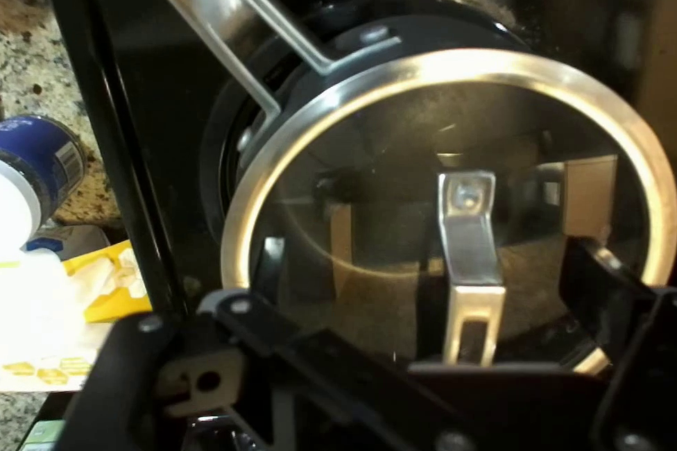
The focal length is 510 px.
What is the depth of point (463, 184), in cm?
17.3
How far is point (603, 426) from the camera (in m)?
0.075
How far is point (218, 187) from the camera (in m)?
0.319
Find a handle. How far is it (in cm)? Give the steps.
Location: (472, 251)
Edge pixels: (447, 269), (501, 267)
Size in the image = sqrt((501 - 447)^2 + (269 - 267)^2) = 54 px
Real size: about 1.7 cm
Distance from the camera = focal length * real size / size in the image = 510 * 1.7 / 54 = 16.1 cm
